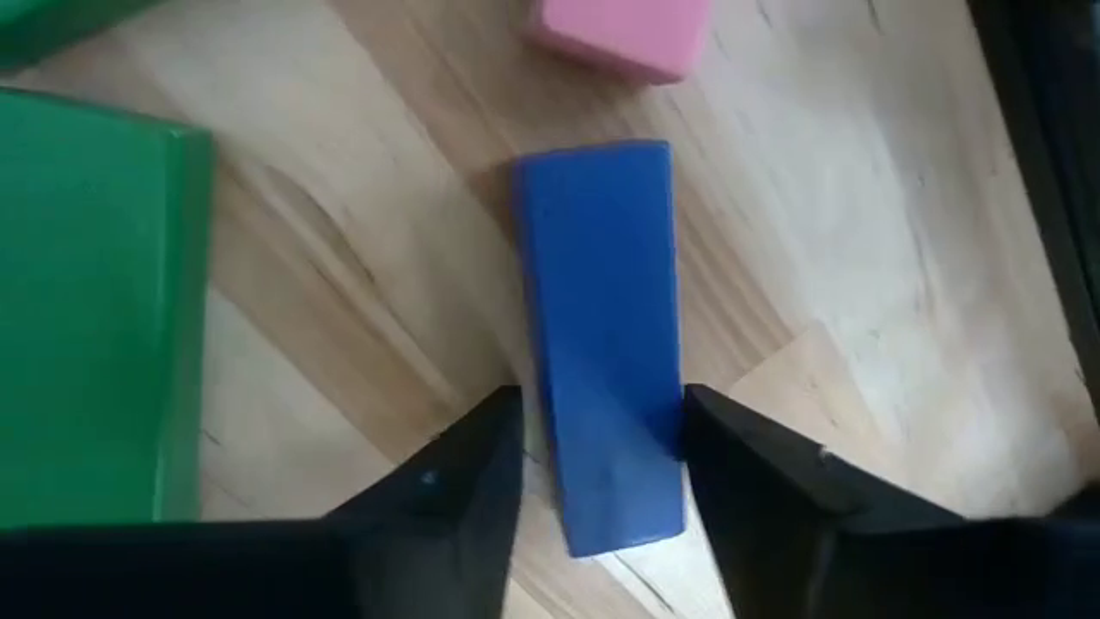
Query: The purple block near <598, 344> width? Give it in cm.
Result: 2.5 cm
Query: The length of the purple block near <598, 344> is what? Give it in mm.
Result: 73 mm
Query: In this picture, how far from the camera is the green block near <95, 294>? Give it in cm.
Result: 7.8 cm
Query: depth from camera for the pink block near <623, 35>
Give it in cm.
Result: 9.0 cm
